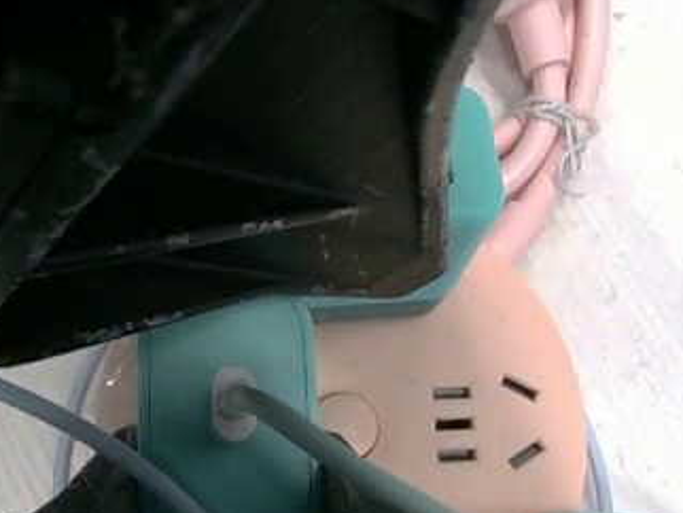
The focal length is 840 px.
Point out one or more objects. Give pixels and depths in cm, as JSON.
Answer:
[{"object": "teal corded plug", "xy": [228, 446], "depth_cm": 12.3}]

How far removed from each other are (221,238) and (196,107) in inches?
0.78

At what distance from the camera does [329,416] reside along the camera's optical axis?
0.165 meters

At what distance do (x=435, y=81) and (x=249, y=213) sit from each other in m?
0.029

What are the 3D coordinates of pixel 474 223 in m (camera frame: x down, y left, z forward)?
(-0.005, -0.020, 0.134)

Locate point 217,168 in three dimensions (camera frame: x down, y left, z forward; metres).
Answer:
(-0.009, 0.013, 0.085)

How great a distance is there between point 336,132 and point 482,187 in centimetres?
5.5

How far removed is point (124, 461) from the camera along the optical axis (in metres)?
0.119

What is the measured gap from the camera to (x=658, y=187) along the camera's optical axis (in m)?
0.219

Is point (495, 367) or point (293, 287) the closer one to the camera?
point (293, 287)

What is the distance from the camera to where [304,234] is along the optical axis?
106 mm

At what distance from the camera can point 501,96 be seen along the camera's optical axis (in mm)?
220

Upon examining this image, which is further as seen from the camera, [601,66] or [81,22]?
[601,66]

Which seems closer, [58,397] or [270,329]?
[270,329]

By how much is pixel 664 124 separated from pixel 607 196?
2.4 centimetres

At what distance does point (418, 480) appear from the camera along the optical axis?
0.165m

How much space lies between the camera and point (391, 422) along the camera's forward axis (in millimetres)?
167

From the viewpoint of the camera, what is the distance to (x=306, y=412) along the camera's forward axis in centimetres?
12.6
